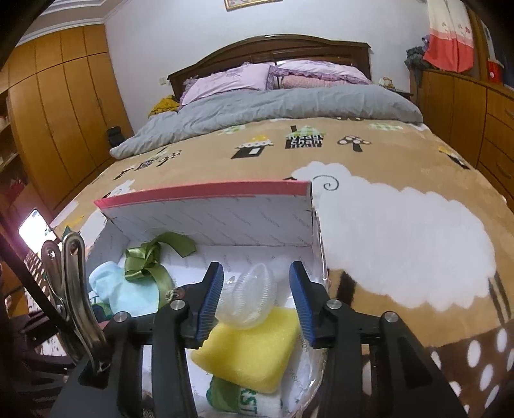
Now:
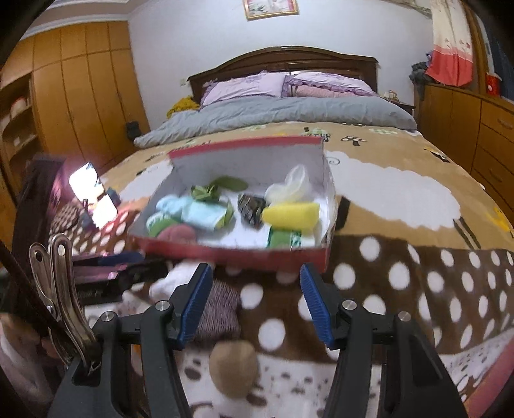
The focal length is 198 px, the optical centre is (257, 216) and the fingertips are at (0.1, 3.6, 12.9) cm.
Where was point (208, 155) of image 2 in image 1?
[147, 206]
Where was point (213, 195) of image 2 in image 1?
[146, 272]
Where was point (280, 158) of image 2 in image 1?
[246, 211]
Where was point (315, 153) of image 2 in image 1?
[297, 207]
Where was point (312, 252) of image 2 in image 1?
out of view
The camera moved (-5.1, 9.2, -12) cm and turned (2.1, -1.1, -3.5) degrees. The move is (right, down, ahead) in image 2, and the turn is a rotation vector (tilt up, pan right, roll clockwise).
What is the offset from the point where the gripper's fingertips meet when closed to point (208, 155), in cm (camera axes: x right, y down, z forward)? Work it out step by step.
Same point in image 1: (147, 206)
Lens distortion: too large to triangulate
Estimated depth ≈ 32.0 cm
Right of the camera ≈ -8.5 cm
Down from the camera ≈ -10.3 cm
Offset = (right, down, depth) − fingertips = (-8.5, -10.3, 32.0) − (0.1, 3.6, 12.9) = (-8.6, -13.9, 19.1) cm
Between the fingers? no
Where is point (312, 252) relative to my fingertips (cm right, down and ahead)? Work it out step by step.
Same point in image 1: out of view, so can't triangulate
Estimated depth ≈ 17.8 cm
Right of the camera ≈ 5.1 cm
Down from the camera ≈ 3.4 cm
Offset = (right, down, depth) − fingertips = (5.1, 3.4, 17.8) − (0.1, 3.6, 12.9) = (5.0, -0.2, 4.9) cm
Between the fingers? no
